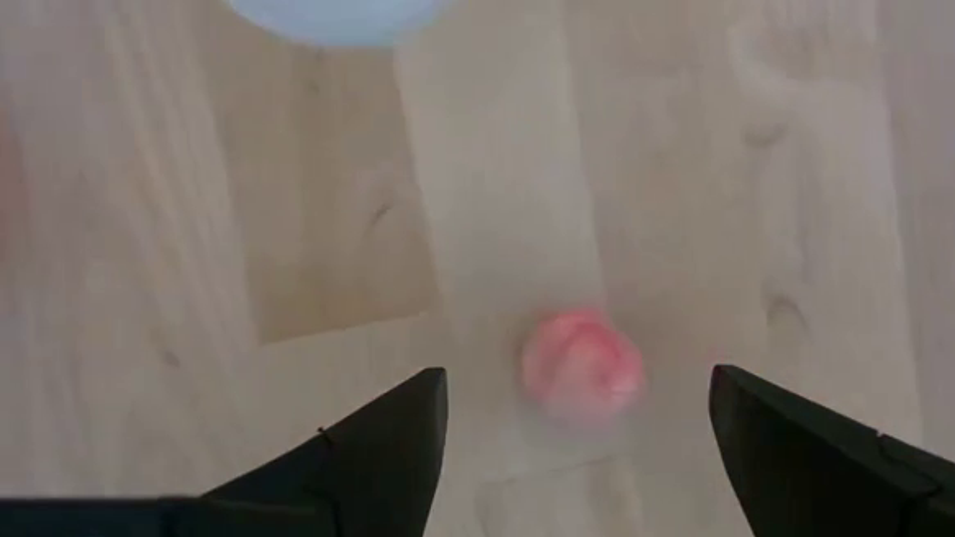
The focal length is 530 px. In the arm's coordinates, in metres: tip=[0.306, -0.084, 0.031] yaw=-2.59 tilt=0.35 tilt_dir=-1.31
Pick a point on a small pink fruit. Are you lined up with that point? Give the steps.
Small pink fruit: at (580, 362)
Spot straight below the gripper: (557, 368)
Offset right in the image ≈ 0.006 m
Offset up in the image ≈ 0.001 m
Image right, in the arm's axes = (cos(yaw), sin(yaw)) = (cos(-2.59), sin(-2.59)) = (-0.852, -0.524)
Image up, in the arm's axes = (-sin(yaw), cos(yaw)) = (0.524, -0.852)
Move = offset right * image right + offset up * image up = 0.006 * (-0.852, -0.524) + 0.001 * (0.524, -0.852) = (-0.005, -0.004) m
Goal = tip + move = (0.306, -0.084) + (-0.005, -0.004) = (0.301, -0.088) m
Length of the move = sqrt((-0.005)^2 + (-0.004)^2) = 0.006 m
Lined up (within 0.02 m)? 0.006 < 0.02, so yes
